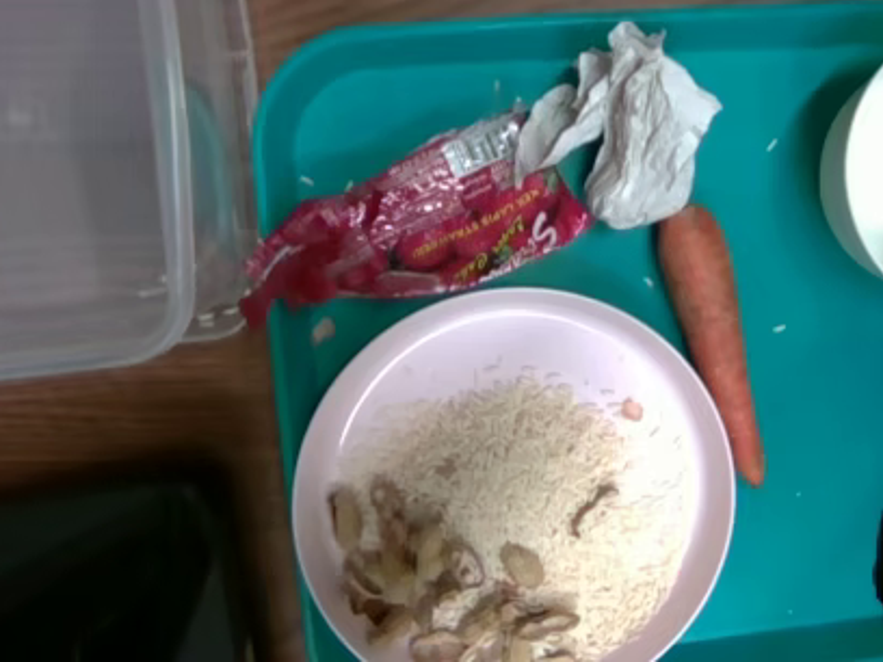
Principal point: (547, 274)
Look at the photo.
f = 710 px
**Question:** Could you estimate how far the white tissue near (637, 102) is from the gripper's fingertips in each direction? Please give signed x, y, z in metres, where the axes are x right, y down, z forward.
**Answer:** [0.034, -0.096, 0.157]

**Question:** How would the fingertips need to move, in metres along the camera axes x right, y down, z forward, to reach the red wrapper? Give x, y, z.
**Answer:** [-0.043, -0.053, 0.190]

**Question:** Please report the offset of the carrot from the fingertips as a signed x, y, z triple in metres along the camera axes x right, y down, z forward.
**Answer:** [0.063, -0.042, 0.195]

